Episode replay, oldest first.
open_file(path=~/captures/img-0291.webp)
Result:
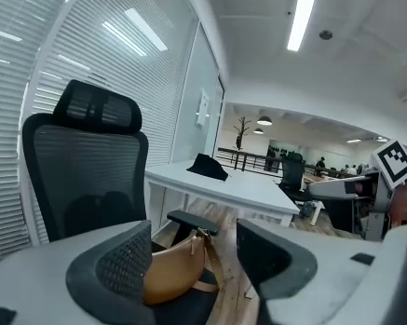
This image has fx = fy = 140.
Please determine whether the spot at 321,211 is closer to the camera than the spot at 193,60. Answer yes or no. no
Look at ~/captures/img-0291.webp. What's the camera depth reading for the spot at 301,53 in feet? approximately 8.4 feet
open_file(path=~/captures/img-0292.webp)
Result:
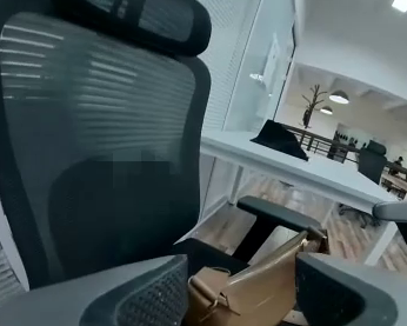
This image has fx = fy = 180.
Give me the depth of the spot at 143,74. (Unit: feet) approximately 1.3 feet
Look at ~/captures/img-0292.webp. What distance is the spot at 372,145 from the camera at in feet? approximately 6.4 feet
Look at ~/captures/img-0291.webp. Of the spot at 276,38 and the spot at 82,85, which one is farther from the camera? the spot at 276,38
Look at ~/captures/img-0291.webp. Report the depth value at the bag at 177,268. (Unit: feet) approximately 1.3 feet
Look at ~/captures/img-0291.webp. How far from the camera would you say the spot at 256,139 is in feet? approximately 14.6 feet
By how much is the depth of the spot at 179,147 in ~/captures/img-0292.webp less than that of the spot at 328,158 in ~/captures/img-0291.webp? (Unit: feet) 10.8 feet
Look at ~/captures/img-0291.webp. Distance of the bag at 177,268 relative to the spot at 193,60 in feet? approximately 5.7 feet
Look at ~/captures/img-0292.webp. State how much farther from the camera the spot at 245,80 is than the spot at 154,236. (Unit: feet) approximately 2.5 feet
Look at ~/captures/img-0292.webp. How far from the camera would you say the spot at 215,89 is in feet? approximately 3.1 feet
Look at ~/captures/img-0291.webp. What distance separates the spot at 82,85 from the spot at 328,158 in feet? approximately 18.6 feet
